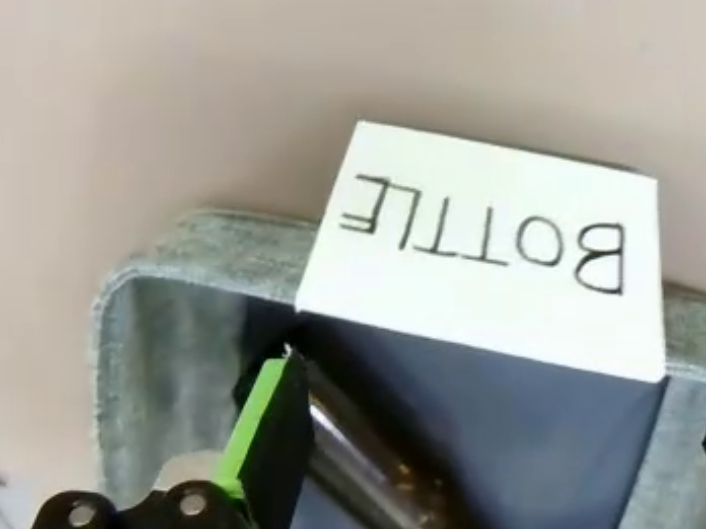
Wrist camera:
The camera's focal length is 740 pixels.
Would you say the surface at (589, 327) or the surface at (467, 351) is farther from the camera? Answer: the surface at (467, 351)
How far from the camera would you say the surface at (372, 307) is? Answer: 25.7 cm
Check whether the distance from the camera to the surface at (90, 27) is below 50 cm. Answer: yep
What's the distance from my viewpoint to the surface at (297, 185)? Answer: 33.2 cm
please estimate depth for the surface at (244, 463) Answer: 11.6 cm
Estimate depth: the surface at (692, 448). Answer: 33.5 cm
